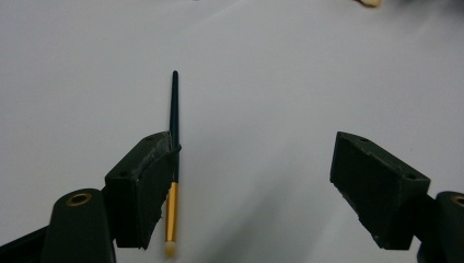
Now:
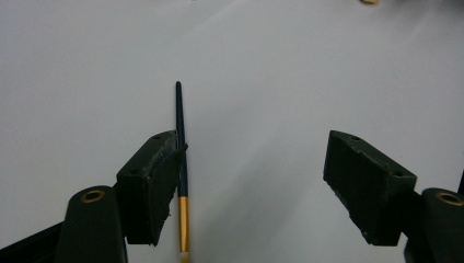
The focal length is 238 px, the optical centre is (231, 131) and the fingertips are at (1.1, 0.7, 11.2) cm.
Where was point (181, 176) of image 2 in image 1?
[174, 176]
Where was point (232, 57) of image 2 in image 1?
[232, 54]
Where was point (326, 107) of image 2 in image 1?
[329, 107]
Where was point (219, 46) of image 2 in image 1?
[218, 44]
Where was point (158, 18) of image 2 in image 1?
[158, 17]
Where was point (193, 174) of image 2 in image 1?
[186, 171]
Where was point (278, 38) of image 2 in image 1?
[279, 37]
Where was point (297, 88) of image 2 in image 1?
[298, 86]
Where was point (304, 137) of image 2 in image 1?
[307, 136]
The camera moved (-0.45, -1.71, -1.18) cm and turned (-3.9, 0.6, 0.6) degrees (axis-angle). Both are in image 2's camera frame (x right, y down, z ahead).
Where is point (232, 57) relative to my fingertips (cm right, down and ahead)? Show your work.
Same point in image 1: (232, 54)
Lens distortion: small
Corrected for the turn = (232, 54) rotated by (3.9, -0.6, -0.6) degrees = (229, 36)
Parallax in y = 36 − 57 = -21 px
Pixels from centre = 36 − 131 = -95 px
Depth = (focal length × move down − pixels from centre × move ahead) ÷ parallax = (238 × (-1.71) − (-95) × (-1.18)) ÷ (-21) = (-406.98 − 112.1) ÷ (-21) = -519.08 ÷ (-21) = 24.7 cm
Right of the camera = (x − centre x) × depth ÷ focal length = (232 − 231) × 24.7 ÷ 238 = 0.1 cm
Down from the camera = (y − centre y) × depth ÷ focal length = (57 − 131) × 24.7 ÷ 238 = -7.7 cm
Offset = (right, down, depth) − fingertips = (0.1, -7.7, 24.7) − (1.1, 0.7, 11.2) = (-1.0, -8.4, 13.5) cm
Would the fingertips close on that exact spot? no
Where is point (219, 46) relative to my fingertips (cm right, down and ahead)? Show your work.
Same point in image 1: (218, 44)
Lens distortion: small
Corrected for the turn = (218, 44) rotated by (3.9, -0.6, -0.6) degrees = (214, 25)
Parallax in y = 25 − 46 = -21 px
Pixels from centre = 25 − 131 = -106 px
Depth = (focal length × move down − pixels from centre × move ahead) ÷ parallax = (238 × (-1.71) − (-106) × (-1.18)) ÷ (-21) = (-406.98 − 125.08) ÷ (-21) = -532.06 ÷ (-21) = 25.3 cm
Right of the camera = (x − centre x) × depth ÷ focal length = (219 − 231) × 25.3 ÷ 238 = -1.3 cm
Down from the camera = (y − centre y) × depth ÷ focal length = (46 − 131) × 25.3 ÷ 238 = -9.0 cm
Offset = (right, down, depth) − fingertips = (-1.3, -9.0, 25.3) − (1.1, 0.7, 11.2) = (-2.4, -9.7, 14.1) cm
Would the fingertips close on that exact spot? no
